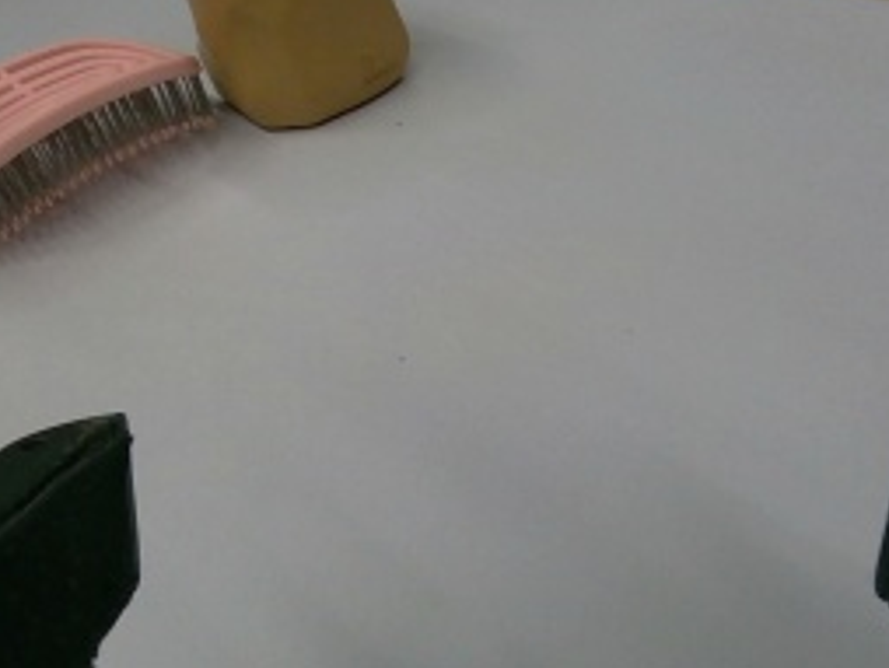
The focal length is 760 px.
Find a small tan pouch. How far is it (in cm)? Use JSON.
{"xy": [302, 40], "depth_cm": 28.0}
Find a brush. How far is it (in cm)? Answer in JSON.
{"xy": [82, 103], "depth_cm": 27.1}
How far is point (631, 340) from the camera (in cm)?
21.0
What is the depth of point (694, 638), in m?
0.154
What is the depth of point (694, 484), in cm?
17.8
